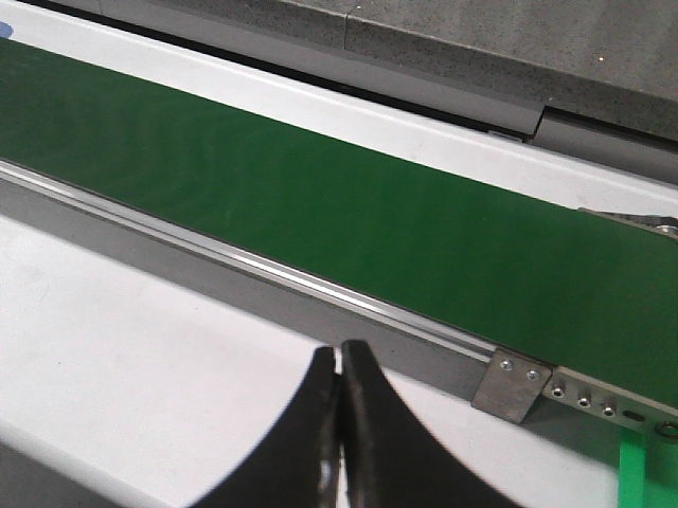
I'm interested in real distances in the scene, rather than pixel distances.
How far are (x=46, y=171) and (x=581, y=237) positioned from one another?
38.2 cm

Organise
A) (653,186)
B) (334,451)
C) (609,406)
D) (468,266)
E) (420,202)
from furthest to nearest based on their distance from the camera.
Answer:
(653,186) > (420,202) > (468,266) > (609,406) > (334,451)

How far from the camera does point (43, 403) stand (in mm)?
342

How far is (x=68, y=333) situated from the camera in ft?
1.24

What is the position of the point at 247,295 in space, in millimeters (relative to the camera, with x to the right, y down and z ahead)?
(-72, 39, 389)

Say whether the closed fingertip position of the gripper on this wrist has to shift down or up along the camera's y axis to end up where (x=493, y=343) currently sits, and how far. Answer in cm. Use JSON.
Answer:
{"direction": "down", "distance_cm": 2.7}

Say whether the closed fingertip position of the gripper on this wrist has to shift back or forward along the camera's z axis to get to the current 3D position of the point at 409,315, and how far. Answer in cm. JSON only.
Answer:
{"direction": "forward", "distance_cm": 19.8}

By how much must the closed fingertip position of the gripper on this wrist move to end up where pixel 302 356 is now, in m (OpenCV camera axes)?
(-0.030, 0.049, 0.257)

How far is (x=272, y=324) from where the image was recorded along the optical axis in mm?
390

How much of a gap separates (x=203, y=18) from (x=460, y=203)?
1.295 ft

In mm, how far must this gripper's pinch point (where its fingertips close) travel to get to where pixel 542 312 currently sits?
232

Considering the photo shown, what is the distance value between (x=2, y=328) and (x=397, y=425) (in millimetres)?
395

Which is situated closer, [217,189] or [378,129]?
[217,189]

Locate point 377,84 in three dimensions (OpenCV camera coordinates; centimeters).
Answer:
(3.6, -16.5, 53.7)

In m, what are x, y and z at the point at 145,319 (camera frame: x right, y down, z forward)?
(-0.147, 0.056, 0.389)

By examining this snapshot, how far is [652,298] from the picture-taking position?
323 mm

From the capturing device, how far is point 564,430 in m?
0.34

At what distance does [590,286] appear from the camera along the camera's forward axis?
12.93 inches

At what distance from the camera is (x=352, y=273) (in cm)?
33.1

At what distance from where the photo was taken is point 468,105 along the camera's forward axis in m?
0.51

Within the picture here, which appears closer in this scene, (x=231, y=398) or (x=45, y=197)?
(x=231, y=398)

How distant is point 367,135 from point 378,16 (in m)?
0.11

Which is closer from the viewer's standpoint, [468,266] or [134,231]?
[468,266]

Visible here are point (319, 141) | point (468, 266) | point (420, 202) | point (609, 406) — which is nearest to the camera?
point (609, 406)

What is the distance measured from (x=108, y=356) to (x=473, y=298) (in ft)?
0.83

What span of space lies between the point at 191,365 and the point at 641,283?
11.93 inches

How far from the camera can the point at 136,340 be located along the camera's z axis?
1.237ft
